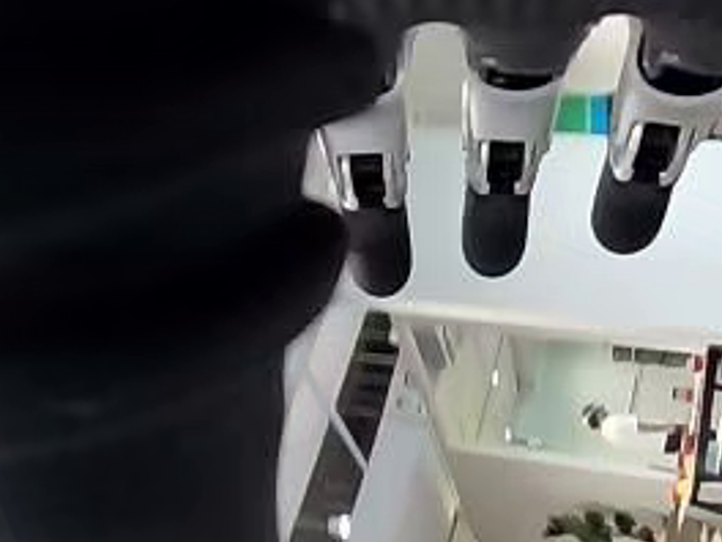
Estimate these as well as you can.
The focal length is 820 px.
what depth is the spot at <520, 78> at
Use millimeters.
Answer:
It's about 129 mm away.
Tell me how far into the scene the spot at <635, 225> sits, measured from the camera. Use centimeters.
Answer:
Depth: 18.0 cm.
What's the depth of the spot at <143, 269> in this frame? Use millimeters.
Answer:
I'd say 55 mm.
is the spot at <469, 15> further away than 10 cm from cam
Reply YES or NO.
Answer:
NO
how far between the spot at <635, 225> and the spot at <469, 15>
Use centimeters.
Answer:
Roughly 11.8 cm.
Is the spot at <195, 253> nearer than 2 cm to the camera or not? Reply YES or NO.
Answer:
NO
